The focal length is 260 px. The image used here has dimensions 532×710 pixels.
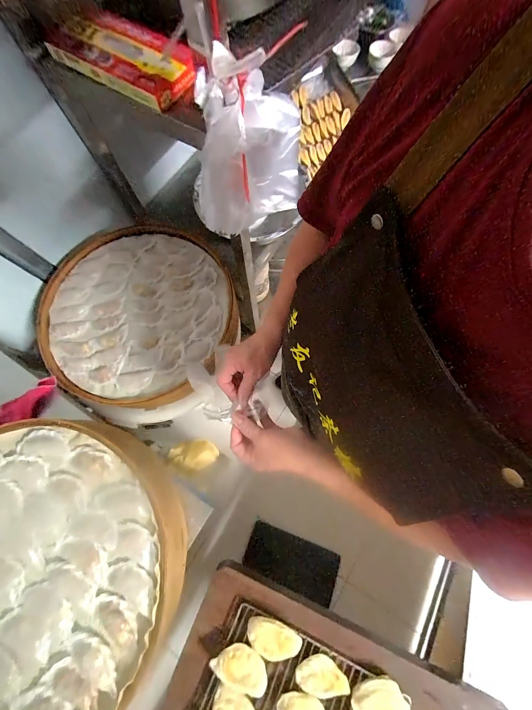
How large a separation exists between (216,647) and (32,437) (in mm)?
513

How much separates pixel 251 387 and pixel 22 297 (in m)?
0.781

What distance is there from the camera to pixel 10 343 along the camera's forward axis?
0.752 meters

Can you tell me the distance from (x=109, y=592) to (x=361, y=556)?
1120 millimetres

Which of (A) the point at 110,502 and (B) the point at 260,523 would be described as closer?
(A) the point at 110,502

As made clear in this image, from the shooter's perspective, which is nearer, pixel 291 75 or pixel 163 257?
pixel 291 75

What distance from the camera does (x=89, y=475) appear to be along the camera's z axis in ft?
1.498

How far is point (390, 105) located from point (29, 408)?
79.3 cm

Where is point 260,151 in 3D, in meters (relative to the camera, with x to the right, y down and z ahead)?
(-0.009, -0.345, 0.439)

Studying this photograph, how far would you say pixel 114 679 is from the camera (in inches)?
15.10

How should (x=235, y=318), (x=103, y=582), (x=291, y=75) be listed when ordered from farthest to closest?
(x=235, y=318)
(x=291, y=75)
(x=103, y=582)

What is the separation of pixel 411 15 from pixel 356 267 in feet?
6.686

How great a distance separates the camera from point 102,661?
39.1cm

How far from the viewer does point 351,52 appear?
1.132 m

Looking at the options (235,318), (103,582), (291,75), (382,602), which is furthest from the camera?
(382,602)

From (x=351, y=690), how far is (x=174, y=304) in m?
0.863

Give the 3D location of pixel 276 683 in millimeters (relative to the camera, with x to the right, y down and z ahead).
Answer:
(18, 585, 462)

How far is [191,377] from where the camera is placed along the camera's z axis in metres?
0.672

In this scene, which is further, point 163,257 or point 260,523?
point 260,523

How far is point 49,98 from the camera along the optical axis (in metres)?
0.566

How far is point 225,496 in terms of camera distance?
1191mm

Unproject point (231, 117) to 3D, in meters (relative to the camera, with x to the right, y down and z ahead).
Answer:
(-0.052, -0.362, 0.395)

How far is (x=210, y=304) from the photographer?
71.2 centimetres
